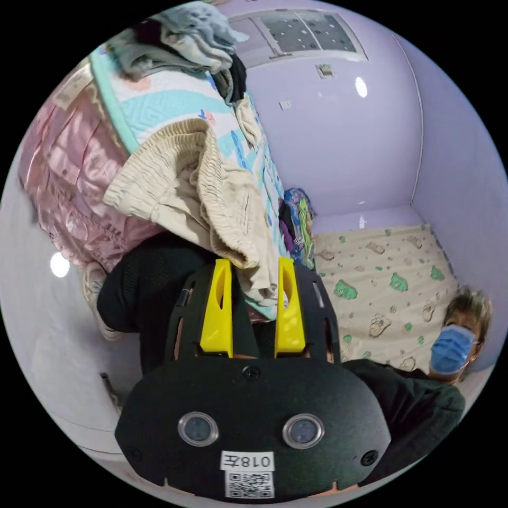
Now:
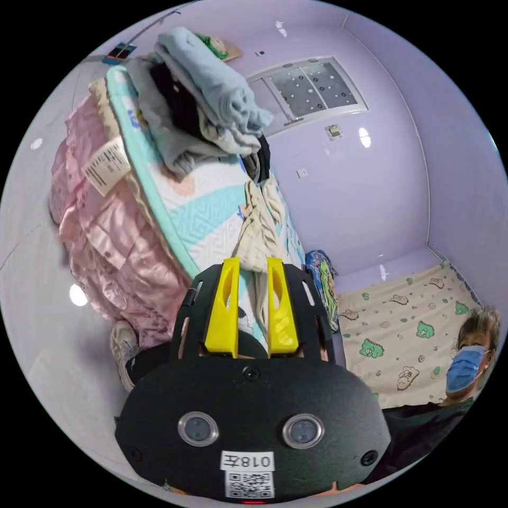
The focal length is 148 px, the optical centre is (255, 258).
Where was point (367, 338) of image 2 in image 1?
[341, 279]
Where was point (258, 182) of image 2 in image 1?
[230, 101]
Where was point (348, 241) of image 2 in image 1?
[330, 182]
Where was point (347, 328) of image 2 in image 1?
[323, 267]
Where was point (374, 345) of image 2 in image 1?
[348, 287]
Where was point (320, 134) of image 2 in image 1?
[310, 71]
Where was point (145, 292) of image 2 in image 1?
[98, 203]
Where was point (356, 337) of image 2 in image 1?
[331, 277]
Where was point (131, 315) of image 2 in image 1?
[93, 244]
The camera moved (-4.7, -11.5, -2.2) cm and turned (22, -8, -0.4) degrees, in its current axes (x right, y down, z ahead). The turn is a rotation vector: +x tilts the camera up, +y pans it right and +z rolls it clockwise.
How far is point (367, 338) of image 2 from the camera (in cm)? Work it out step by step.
Same point in image 1: (341, 279)
Lens distortion: too large to triangulate
Depth ≈ 135.8 cm
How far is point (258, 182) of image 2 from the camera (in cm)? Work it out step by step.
Same point in image 1: (230, 101)
Lens distortion: too large to triangulate
Depth ≈ 76.3 cm
